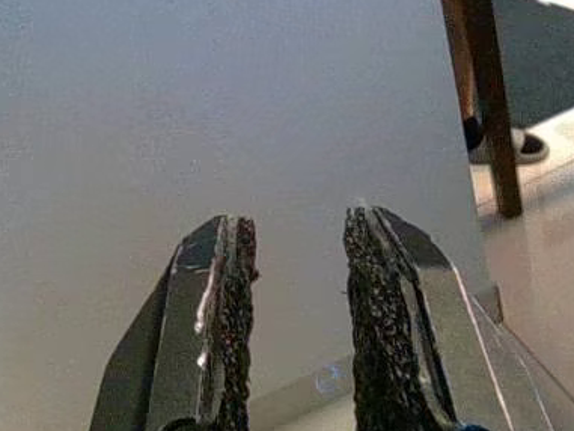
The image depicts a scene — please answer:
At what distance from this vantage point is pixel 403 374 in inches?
3.13

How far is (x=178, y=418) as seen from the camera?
69 millimetres

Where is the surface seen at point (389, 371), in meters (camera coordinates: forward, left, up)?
(0.083, -0.013, -0.020)

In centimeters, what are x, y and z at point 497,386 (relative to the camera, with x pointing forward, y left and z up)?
(7.3, -2.3, -1.9)

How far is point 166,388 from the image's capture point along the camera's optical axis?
0.07 metres

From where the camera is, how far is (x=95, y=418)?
0.07 meters

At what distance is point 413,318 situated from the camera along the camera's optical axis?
0.267 feet

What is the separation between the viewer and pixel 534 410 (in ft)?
0.24

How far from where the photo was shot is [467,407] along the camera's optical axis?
70 millimetres

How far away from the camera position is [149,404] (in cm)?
7.0

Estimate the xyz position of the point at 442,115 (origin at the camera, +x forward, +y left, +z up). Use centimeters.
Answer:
(89.2, -22.0, 14.5)

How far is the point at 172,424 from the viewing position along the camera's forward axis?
0.225 feet
